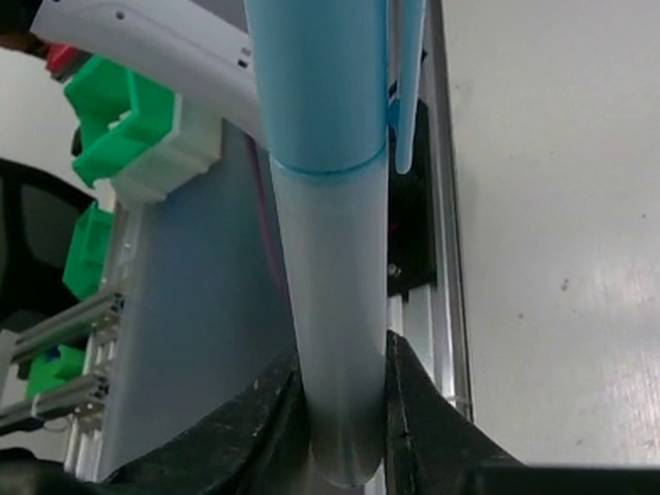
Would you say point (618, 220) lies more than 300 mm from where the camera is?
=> yes
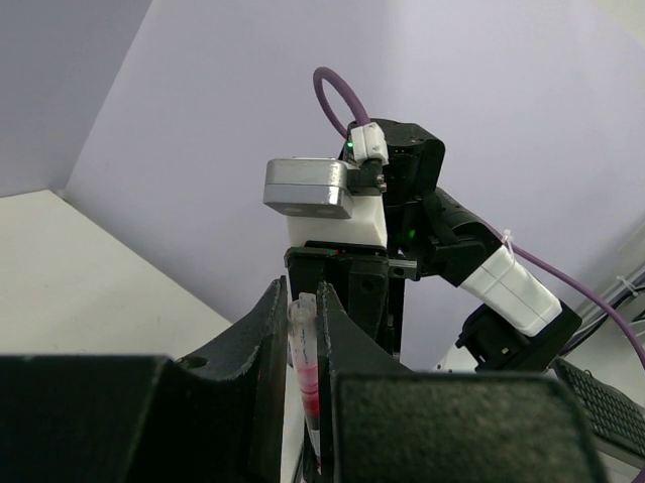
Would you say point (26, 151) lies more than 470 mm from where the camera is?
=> yes
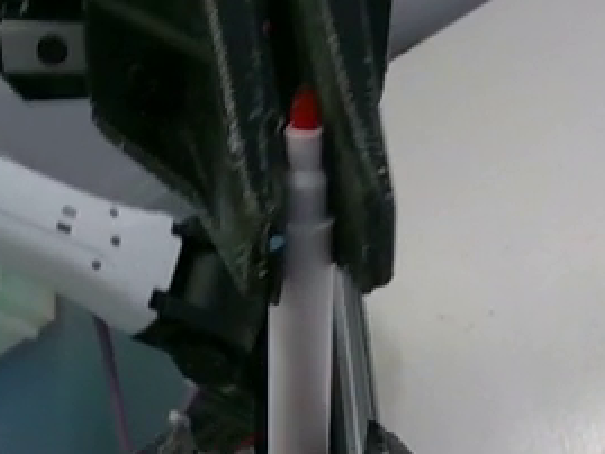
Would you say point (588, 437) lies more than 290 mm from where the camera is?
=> yes
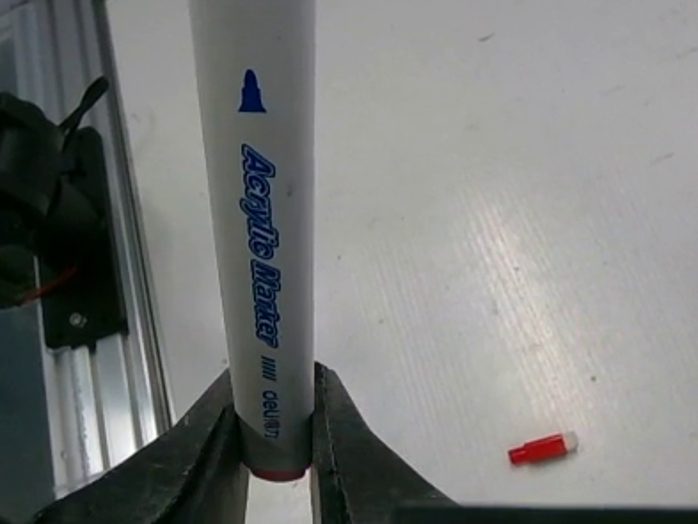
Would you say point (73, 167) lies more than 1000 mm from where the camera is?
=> no
